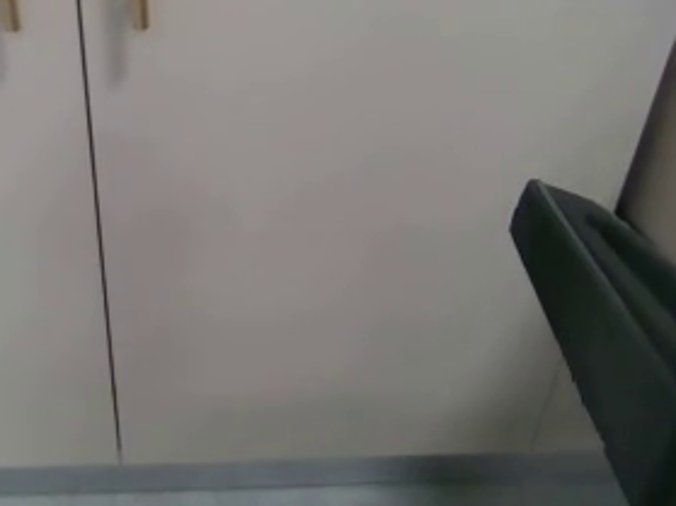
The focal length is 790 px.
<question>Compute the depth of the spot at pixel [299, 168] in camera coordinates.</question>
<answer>Roughly 23.8 in.</answer>
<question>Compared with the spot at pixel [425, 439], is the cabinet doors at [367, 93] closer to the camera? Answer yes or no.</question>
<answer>yes</answer>
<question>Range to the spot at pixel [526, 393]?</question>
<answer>Approximately 31.7 in.</answer>
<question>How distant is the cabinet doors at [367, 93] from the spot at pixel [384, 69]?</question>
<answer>Around 0.8 in.</answer>
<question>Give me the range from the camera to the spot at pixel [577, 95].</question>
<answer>The camera is 24.2 in from the spot at pixel [577, 95].</answer>
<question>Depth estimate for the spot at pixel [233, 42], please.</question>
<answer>Its depth is about 21.0 in.</answer>
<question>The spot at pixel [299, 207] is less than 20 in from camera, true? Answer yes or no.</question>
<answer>no</answer>
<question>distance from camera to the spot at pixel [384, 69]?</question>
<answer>Depth: 22.4 in.</answer>
